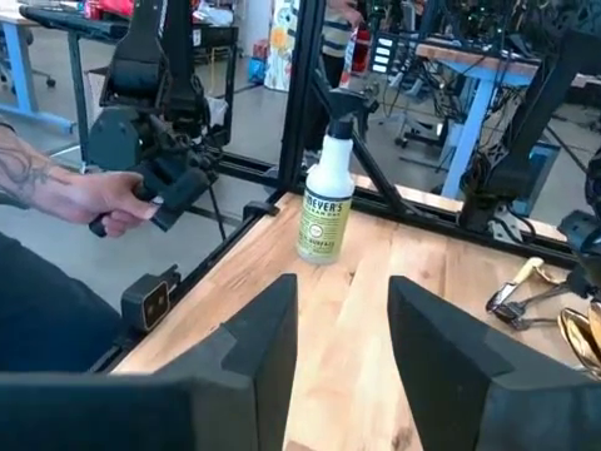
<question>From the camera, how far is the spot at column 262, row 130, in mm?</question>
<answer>It's roughly 3234 millimetres from the lens.</answer>
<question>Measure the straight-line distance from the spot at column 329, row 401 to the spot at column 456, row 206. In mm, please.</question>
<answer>Just about 569 millimetres.</answer>
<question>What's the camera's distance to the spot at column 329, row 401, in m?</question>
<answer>Its depth is about 0.401 metres.</answer>
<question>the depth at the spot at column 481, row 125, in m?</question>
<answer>That's 2.108 metres.</answer>
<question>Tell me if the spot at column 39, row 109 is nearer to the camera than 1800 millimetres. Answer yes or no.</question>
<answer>No.</answer>
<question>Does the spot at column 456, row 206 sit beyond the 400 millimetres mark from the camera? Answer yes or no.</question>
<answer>Yes.</answer>
